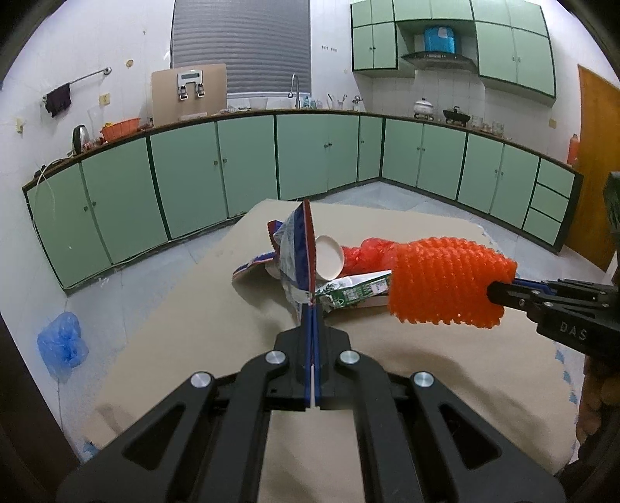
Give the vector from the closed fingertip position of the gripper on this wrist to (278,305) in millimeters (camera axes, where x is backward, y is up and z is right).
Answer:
(-161, -30, -41)

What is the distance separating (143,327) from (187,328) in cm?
7.4

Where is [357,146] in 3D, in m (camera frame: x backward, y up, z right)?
(-2.134, 1.047, 0.443)

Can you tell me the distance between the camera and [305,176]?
74.53 inches

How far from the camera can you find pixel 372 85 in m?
2.581

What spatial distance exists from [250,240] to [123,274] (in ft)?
4.279

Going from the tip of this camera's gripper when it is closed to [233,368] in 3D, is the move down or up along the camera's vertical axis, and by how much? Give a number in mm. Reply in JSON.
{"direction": "down", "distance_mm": 82}

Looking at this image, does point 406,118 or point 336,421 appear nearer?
point 336,421

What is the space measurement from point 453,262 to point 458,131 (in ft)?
7.442

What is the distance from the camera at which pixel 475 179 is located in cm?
174.7

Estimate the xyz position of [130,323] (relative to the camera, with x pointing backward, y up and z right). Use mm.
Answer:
(-843, -327, -848)

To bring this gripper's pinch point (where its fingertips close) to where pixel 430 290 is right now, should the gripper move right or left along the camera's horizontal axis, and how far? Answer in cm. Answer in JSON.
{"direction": "right", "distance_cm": 9.1}

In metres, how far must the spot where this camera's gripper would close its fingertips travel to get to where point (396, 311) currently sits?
0.088

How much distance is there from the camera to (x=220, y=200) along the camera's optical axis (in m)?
1.510

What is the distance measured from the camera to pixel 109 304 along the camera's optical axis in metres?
0.927

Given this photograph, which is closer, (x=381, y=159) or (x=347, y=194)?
(x=347, y=194)

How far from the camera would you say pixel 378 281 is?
0.859 ft

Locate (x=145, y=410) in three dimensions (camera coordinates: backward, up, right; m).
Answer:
(-0.156, -0.159, -0.167)

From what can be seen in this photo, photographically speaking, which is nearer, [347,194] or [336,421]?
[336,421]

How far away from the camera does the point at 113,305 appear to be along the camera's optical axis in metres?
0.922

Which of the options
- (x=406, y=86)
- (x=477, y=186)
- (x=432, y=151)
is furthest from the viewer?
(x=406, y=86)

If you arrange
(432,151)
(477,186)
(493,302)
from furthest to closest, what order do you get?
1. (432,151)
2. (477,186)
3. (493,302)

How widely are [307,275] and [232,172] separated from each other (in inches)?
61.27

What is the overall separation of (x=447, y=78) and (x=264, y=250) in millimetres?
2941

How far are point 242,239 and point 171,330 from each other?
22.7 cm

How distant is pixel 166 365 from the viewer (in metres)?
0.207

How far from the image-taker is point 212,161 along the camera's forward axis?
53.01 inches
